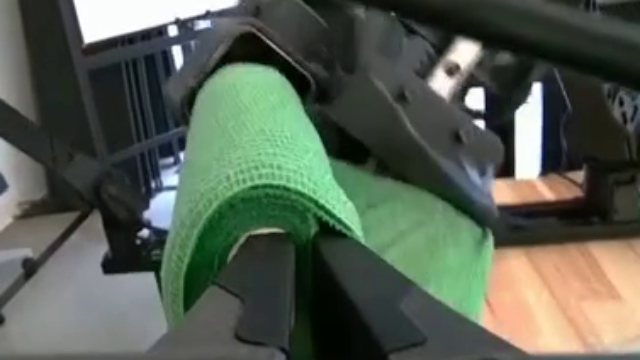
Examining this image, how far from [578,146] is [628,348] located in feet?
0.73

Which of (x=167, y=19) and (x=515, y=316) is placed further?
(x=167, y=19)

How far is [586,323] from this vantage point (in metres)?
0.55

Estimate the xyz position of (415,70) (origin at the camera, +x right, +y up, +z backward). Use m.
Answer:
(0.034, 0.040, -0.206)

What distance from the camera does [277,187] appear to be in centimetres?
9.7

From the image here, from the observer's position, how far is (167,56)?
9.671ft

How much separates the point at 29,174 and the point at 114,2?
1088mm

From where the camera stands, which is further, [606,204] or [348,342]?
[606,204]

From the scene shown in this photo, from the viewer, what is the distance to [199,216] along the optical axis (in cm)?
9.6

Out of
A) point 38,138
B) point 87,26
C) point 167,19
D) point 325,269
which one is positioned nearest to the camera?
point 325,269

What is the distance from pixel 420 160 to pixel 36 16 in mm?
2786

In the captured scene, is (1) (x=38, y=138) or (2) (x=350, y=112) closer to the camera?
(2) (x=350, y=112)

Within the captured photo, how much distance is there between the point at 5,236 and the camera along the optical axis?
261.5 cm

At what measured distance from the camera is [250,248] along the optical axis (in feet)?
0.29

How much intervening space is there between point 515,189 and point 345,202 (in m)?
0.74

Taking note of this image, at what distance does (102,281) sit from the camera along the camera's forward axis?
2.14 metres

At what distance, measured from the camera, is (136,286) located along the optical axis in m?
2.08

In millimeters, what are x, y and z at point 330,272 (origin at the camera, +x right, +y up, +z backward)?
(1, -13, -83)

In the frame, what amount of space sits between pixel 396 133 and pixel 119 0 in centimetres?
262.5

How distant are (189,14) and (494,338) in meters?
3.00

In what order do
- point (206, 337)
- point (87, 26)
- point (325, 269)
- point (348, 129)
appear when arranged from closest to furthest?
1. point (206, 337)
2. point (325, 269)
3. point (348, 129)
4. point (87, 26)

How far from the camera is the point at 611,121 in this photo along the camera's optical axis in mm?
601

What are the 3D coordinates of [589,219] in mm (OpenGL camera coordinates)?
(310, -45, -688)
